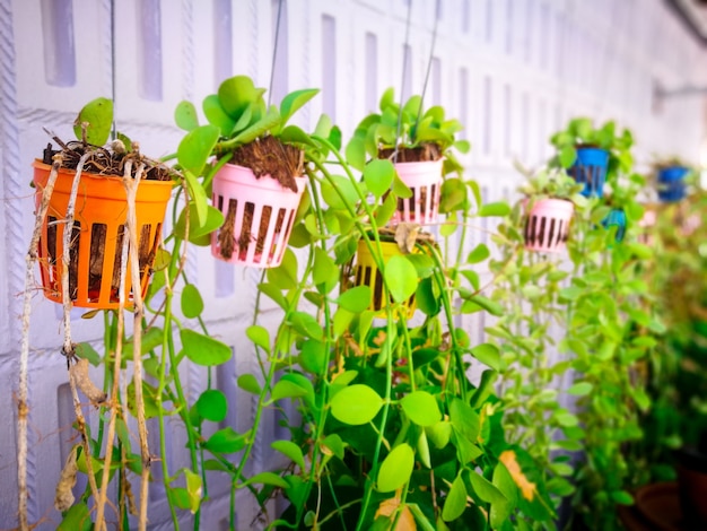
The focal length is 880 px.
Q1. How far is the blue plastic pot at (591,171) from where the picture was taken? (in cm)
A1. around 145.5 cm

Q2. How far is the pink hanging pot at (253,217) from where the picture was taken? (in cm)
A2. around 82.7 cm

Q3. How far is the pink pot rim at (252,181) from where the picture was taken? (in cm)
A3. around 81.8 cm

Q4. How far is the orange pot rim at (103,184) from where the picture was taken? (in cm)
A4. around 70.9 cm

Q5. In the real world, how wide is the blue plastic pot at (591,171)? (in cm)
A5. around 7.8 cm

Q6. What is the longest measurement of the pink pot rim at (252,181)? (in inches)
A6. around 3.2 in

